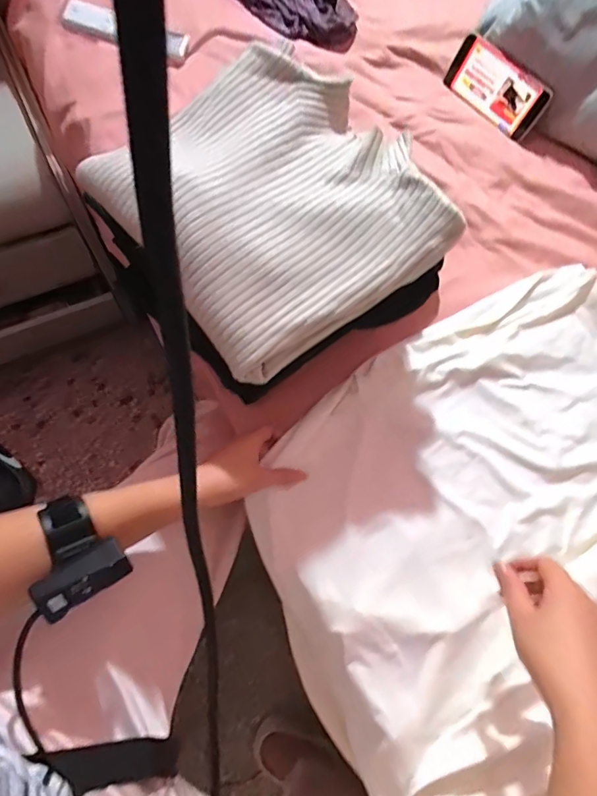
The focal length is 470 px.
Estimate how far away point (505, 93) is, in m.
0.729
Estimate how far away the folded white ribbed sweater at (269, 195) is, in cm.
45.5
